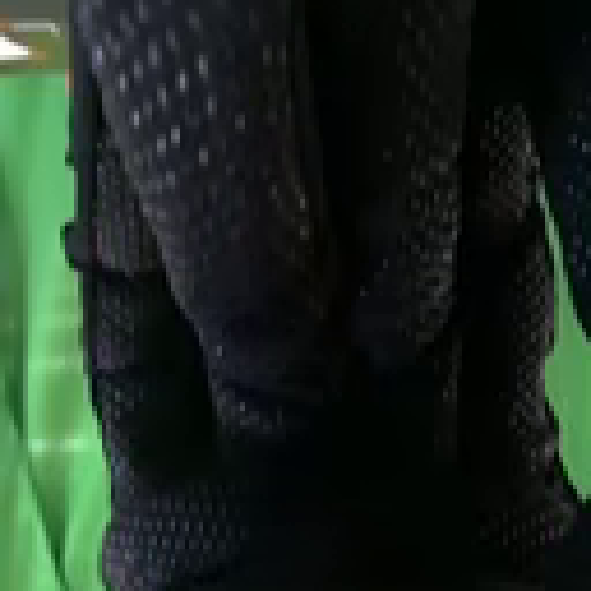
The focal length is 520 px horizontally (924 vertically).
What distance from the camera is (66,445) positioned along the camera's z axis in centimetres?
142.1

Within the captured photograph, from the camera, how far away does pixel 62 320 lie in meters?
1.378

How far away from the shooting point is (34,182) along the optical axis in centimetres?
133.5

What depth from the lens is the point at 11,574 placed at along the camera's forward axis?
1.496 metres

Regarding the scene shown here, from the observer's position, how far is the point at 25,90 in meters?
1.306

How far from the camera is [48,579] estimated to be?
1499mm
